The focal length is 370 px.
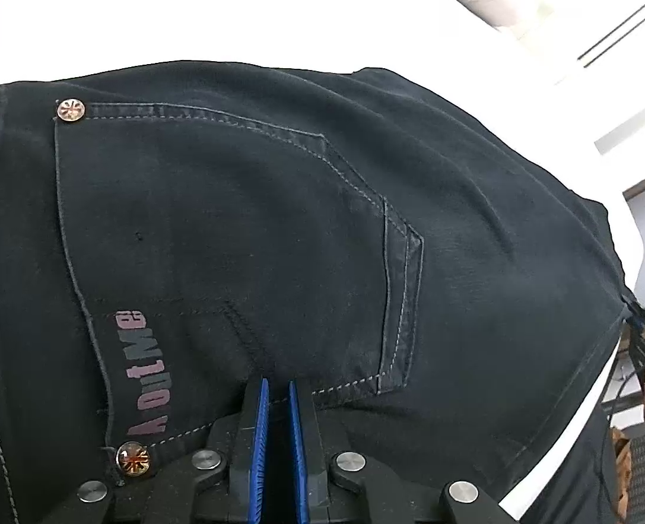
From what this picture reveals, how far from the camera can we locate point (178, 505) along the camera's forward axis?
5.6 cm

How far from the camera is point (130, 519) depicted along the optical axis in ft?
0.175

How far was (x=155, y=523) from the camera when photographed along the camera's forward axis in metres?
0.050

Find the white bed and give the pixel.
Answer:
(146, 3)

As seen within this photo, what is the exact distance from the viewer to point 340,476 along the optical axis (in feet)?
0.236

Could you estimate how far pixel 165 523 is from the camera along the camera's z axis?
5.0 centimetres

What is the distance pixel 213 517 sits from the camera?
0.057 m

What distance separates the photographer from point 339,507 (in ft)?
0.212
